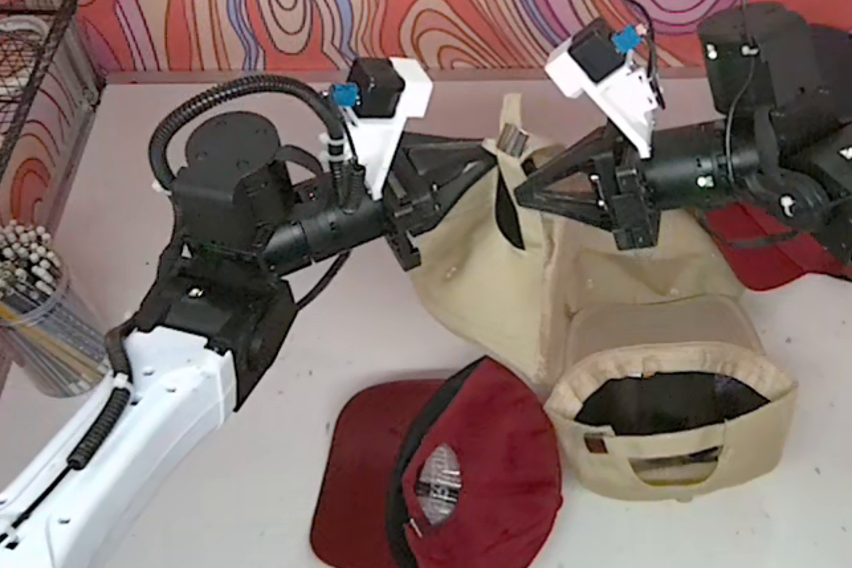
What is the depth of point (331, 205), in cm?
65.4
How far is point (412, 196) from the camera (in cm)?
64.3
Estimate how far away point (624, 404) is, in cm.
88.2
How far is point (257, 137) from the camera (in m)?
0.599
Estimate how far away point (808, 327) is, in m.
0.999
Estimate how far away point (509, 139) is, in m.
0.703
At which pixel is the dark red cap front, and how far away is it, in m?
(452, 485), 0.890 m
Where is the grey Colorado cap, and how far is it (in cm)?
(810, 73), 60.3 cm
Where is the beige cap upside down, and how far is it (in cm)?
(652, 400), 89.2 cm
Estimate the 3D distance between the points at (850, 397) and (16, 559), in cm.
75.2
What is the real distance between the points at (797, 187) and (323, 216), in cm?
30.5
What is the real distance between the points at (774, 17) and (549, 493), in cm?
47.2
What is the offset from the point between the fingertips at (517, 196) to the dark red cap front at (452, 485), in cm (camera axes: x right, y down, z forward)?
-5.8, 27.0, 17.8
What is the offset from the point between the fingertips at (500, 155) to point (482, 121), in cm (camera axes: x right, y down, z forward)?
-1.2, -2.4, -1.9
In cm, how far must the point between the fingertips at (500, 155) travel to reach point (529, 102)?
6.9
